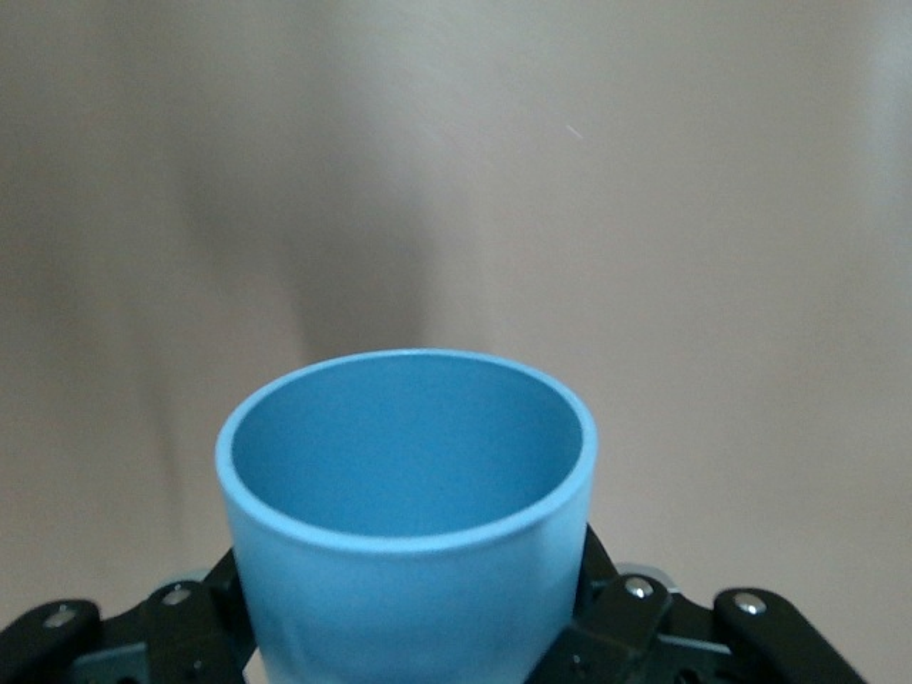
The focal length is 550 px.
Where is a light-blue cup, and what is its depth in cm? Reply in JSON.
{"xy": [406, 488], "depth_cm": 16.6}
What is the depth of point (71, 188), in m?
0.306
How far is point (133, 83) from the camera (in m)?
0.302
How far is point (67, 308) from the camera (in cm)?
30.4
